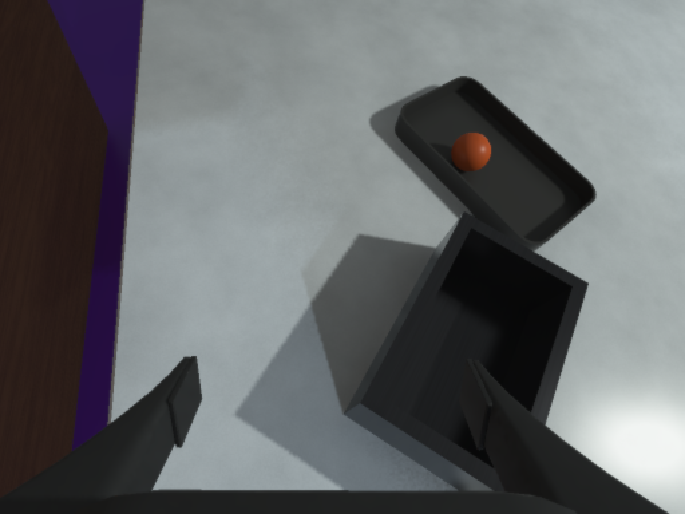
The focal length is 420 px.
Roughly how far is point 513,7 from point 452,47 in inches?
4.11

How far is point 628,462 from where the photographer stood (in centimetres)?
23.2

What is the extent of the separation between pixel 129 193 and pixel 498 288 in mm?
235

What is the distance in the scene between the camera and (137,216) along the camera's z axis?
250mm

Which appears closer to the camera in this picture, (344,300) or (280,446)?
(280,446)

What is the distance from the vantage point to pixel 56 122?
0.914 meters

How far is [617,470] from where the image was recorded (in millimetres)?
229

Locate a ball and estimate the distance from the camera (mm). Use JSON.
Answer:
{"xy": [471, 151], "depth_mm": 282}

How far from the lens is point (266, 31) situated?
341mm

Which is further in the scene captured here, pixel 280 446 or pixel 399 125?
pixel 399 125

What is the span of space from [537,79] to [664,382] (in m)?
0.261

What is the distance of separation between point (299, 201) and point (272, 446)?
14.6 centimetres

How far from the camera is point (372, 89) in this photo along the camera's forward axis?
331 millimetres

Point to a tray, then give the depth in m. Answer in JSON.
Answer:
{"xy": [474, 320], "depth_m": 0.252}

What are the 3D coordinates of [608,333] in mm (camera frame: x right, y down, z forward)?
(170, 49, 266)

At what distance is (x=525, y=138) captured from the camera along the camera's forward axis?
32.2 centimetres

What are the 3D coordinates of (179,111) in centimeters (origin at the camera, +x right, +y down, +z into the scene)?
(-11.3, -10.1, 29.0)

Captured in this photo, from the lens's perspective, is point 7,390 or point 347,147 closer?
point 347,147

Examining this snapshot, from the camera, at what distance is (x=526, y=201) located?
0.301m
